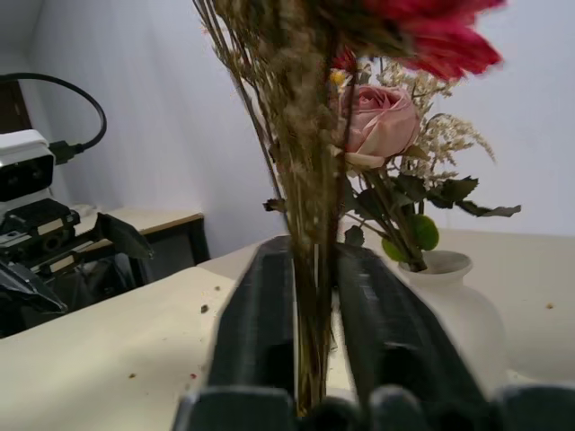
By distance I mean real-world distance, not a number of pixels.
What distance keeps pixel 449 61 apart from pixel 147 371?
17.35 inches

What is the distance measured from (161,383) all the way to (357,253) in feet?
1.227

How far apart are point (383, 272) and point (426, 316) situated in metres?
0.014

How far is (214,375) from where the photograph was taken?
6.1 centimetres

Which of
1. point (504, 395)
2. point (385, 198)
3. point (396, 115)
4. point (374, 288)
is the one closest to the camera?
point (504, 395)

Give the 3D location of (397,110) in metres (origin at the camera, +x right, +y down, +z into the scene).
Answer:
(0.057, -0.053, 0.179)

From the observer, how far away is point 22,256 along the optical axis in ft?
0.847

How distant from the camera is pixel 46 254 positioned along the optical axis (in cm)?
27.1

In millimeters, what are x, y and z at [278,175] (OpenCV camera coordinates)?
(-2, -11, 101)

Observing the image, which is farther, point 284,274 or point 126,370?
point 126,370

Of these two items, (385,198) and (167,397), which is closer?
(385,198)

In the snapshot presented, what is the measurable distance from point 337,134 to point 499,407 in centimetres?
6.5

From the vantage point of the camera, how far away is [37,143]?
10.33 inches

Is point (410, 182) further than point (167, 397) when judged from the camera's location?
No

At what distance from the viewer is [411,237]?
9.34 inches

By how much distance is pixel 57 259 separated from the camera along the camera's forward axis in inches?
10.92

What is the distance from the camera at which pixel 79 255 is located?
29.0 centimetres

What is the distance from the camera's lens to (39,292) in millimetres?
226

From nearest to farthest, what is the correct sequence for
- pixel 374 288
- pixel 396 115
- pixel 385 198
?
pixel 374 288 → pixel 396 115 → pixel 385 198

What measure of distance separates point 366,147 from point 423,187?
5.3 centimetres

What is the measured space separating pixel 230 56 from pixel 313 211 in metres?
0.050

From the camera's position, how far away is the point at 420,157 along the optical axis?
0.677ft

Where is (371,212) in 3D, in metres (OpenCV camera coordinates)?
(0.060, -0.002, 0.244)
